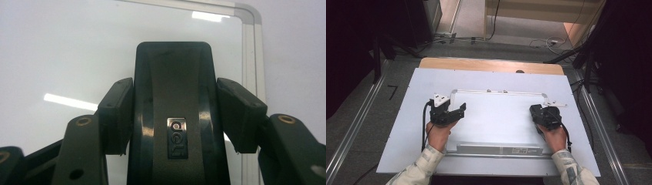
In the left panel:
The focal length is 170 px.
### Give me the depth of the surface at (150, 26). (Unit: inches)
6.3 in

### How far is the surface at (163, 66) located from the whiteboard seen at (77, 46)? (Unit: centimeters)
10.0 cm

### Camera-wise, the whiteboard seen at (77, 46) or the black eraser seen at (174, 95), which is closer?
the black eraser

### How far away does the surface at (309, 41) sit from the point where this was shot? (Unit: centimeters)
16.3 cm

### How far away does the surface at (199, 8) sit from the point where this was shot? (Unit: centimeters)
16.7 cm

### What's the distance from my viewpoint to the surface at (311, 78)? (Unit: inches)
5.8 in

